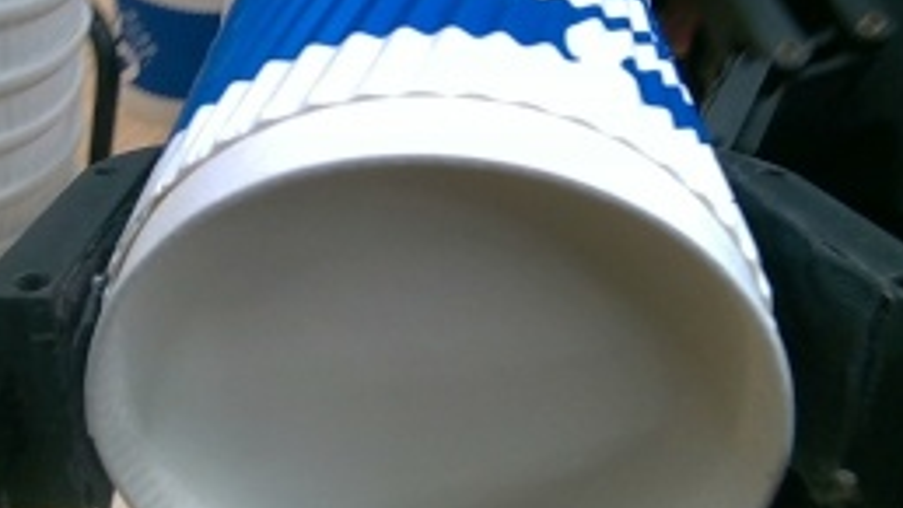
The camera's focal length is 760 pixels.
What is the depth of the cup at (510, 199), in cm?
6.5
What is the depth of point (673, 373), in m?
0.067
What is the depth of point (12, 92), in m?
0.154
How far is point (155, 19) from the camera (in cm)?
34.6
